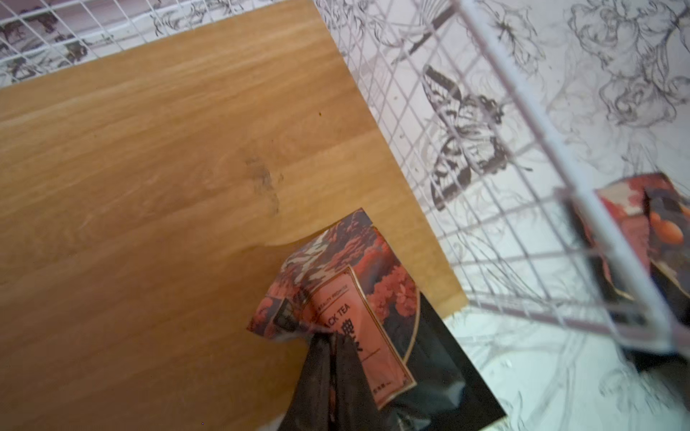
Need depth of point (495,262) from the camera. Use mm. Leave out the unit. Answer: 131
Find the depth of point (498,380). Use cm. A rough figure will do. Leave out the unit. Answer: 12
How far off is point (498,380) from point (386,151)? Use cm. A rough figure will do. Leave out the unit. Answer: 12
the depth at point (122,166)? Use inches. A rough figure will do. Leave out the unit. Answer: 5
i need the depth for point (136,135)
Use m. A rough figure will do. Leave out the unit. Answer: 0.13
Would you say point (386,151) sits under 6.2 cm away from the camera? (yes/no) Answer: No
